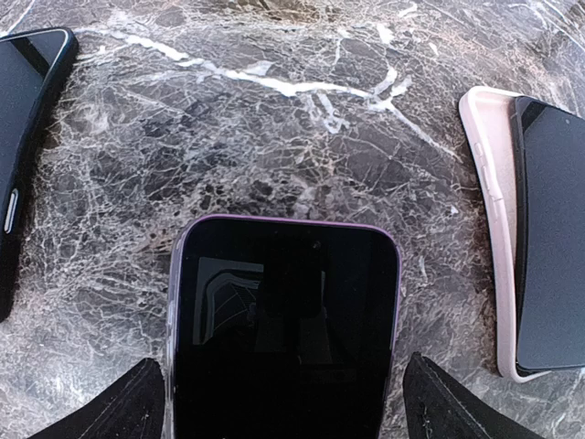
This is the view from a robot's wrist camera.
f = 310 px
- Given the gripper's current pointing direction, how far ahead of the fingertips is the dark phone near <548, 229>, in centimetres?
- approx. 4.2 centimetres
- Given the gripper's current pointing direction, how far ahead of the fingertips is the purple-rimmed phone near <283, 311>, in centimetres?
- approx. 1.0 centimetres
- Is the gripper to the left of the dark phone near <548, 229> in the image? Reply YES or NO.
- YES
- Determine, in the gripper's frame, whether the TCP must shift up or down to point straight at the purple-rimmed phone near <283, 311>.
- up
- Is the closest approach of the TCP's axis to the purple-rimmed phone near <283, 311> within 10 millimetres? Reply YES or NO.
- NO
